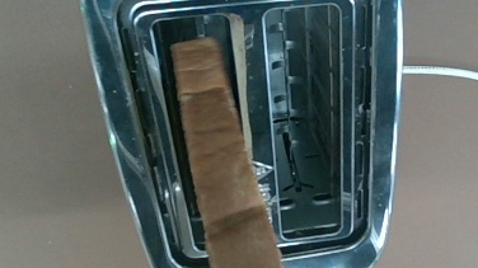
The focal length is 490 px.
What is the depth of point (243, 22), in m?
0.230
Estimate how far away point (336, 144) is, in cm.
29.2
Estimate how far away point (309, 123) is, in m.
0.336
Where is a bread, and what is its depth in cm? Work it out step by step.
Position in the image: (226, 174)
Edge pixels: (195, 191), (255, 175)
Size in pixels = sqrt((255 - 195)^2 + (191 - 175)^2) = 62 px
Real size: about 2.0 cm
Depth = focal length * real size / size in pixels = 490 * 2.0 / 62 = 15.8 cm
